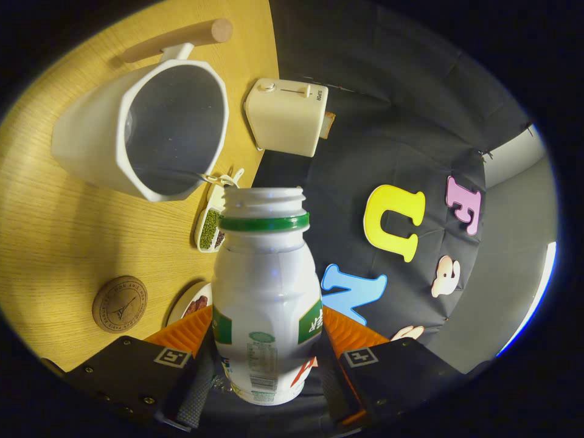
Of the white bottle at (266, 298) and the coaster at (120, 304), the more distant from the viewpoint is the coaster.
From where the picture was taken, pixel (283, 322) is about 7.8 centimetres away.
Pixel (135, 212) sits 17.7 centimetres from the camera.
The straight-line distance between the white bottle at (266, 298) and the coaster at (120, 304) is 23.4 centimetres.
Of pixel (417, 184) and pixel (238, 109), nearest the camera position is pixel (238, 109).
The distance from the camera to pixel (402, 314) minus the distance to pixel (243, 339) comes out to 66.7 centimetres.
